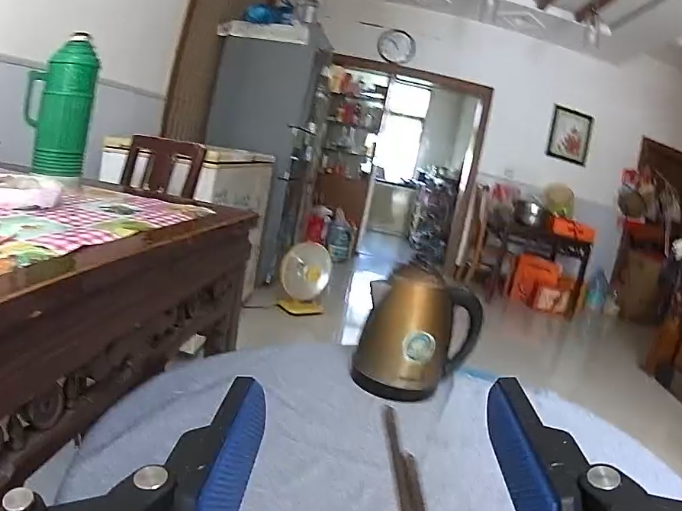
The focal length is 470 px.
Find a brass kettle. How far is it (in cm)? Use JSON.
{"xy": [400, 361], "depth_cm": 73.2}
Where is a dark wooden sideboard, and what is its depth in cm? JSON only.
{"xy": [44, 336], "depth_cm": 37.9}
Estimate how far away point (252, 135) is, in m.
2.95
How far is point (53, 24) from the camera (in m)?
1.24
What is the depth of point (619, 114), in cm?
445.3
